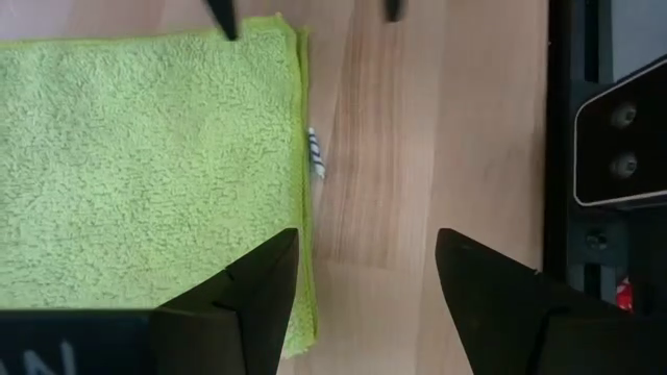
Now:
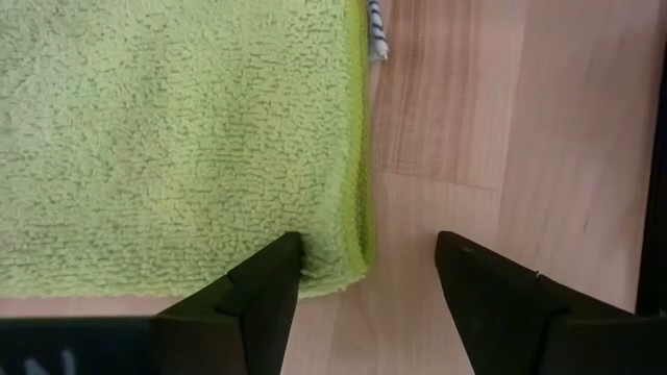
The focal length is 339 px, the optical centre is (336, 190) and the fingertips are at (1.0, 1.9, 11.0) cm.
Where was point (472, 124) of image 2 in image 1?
[397, 220]
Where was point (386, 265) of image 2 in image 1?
[328, 340]
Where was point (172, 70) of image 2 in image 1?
[154, 192]
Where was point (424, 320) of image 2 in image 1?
out of view
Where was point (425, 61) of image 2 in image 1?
[360, 171]
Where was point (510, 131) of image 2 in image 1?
[427, 225]
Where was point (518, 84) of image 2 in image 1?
[432, 187]
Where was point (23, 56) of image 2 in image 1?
[35, 181]
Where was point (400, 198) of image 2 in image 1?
[341, 281]
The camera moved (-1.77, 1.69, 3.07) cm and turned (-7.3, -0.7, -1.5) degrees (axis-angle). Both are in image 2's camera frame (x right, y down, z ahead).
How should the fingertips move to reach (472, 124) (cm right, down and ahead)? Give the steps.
Match in image 1: (397, 220)
Lens distortion: small
Corrected for the turn = (397, 220) rotated by (7.3, 0.7, 1.5) degrees = (401, 178)
Parallax in x = 401 - 472 = -71 px
Pixels from centre = 401 - 336 = 65 px
Depth = (focal length × move right - pixels from centre × move ahead) / parallax = (339 × (-1.77) - 65 × 3.07) / (-71) = (-600.03 - 199.55) / (-71) = -799.58 / (-71) = 11.3 cm
Right of the camera = (x - centre x) × depth / focal length = (472 - 336) × 11.3 / 339 = 4.5 cm
Down from the camera = (y - centre y) × depth / focal length = (124 - 190) × 11.3 / 339 = -2.2 cm
Offset = (right, down, depth) - fingertips = (4.5, -2.2, 11.3) - (1.0, 1.9, 11.0) = (3.5, -4.1, 0.3) cm
Between the fingers? no
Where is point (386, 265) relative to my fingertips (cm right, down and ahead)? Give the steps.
Match in image 1: (328, 340)
Lens distortion: small
Corrected for the turn = (328, 340) rotated by (7.3, 0.7, 1.5) degrees = (329, 291)
Parallax in x = 329 - 386 = -57 px
Pixels from centre = 329 - 336 = -7 px
Depth = (focal length × move right - pixels from centre × move ahead) / parallax = (339 × (-1.77) - (-7) × 3.07) / (-57) = (-600.03 - (-21.49)) / (-57) = -578.54 / (-57) = 10.1 cm
Right of the camera = (x - centre x) × depth / focal length = (386 - 336) × 10.1 / 339 = 1.5 cm
Down from the camera = (y - centre y) × depth / focal length = (265 - 190) × 10.1 / 339 = 2.2 cm
Offset = (right, down, depth) - fingertips = (1.5, 2.2, 10.1) - (1.0, 1.9, 11.0) = (0.5, 0.3, -0.9) cm
Between the fingers? yes
